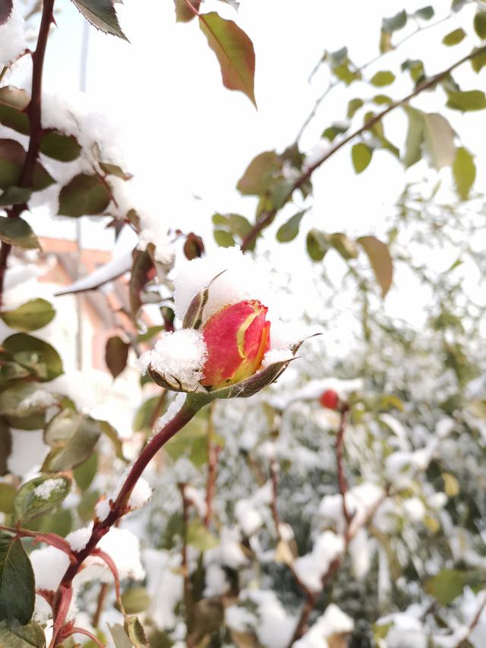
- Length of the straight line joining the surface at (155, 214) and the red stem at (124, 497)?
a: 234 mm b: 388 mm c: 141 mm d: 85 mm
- c: 141 mm
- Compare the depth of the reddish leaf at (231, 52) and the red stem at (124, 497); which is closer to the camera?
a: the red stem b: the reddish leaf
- a: the red stem
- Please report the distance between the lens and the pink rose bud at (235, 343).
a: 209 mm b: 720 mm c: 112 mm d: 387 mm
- a: 209 mm
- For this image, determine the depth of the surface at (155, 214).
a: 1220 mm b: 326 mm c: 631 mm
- b: 326 mm
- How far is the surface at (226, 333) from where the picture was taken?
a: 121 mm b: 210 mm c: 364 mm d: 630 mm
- b: 210 mm
